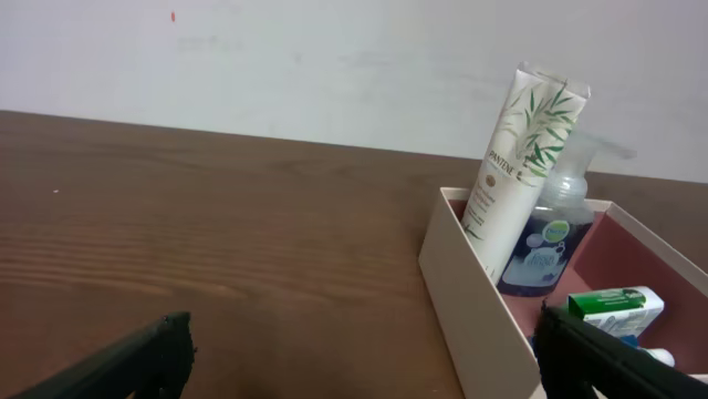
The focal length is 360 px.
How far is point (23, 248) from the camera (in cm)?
31.9
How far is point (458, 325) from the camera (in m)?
0.27
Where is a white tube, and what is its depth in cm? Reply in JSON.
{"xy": [544, 103], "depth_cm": 24.6}
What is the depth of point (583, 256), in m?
0.39
